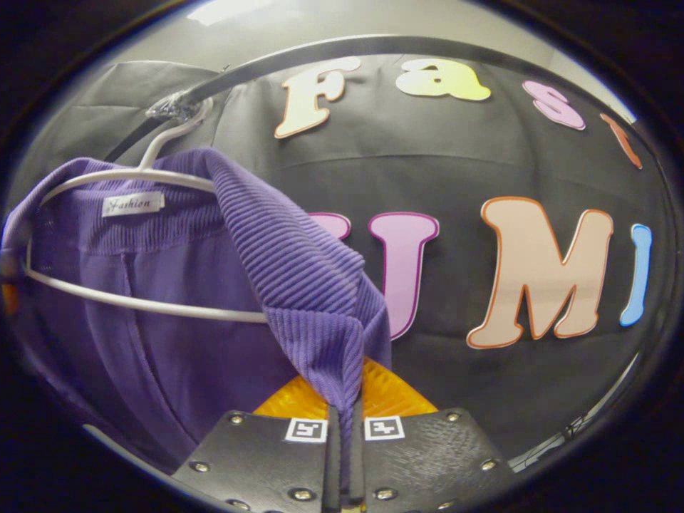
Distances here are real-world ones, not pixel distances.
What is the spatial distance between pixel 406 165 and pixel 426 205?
0.096 meters

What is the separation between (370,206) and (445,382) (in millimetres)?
427

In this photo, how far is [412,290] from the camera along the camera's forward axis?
0.393 metres

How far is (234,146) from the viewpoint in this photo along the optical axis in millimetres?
550

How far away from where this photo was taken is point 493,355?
1.075ft

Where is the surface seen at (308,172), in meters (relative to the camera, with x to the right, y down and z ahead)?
(-0.075, -0.210, 0.469)

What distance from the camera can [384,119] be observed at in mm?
411

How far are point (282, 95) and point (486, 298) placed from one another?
32.47 inches

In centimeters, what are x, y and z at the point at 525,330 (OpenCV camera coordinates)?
(34.5, 15.4, 30.1)

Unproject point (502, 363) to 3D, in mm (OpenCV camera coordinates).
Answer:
(317, 236, 318)

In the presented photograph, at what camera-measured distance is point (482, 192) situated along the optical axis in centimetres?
32.8

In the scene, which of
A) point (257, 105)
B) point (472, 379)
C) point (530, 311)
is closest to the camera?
point (530, 311)

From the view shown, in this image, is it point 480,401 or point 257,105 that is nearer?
point 480,401

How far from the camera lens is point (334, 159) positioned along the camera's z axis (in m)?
0.445

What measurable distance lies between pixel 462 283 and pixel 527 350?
0.228 m

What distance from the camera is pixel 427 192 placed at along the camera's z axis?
37.1 centimetres

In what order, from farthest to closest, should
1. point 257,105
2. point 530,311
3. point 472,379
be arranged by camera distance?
point 257,105, point 472,379, point 530,311

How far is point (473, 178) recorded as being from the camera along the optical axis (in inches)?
13.12

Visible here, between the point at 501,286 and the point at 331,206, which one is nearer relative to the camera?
the point at 501,286

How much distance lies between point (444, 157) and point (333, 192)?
23.4 centimetres

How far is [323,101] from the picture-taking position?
47.3 centimetres

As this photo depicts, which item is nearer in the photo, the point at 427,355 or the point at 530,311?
the point at 530,311

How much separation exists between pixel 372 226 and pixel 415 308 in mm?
189
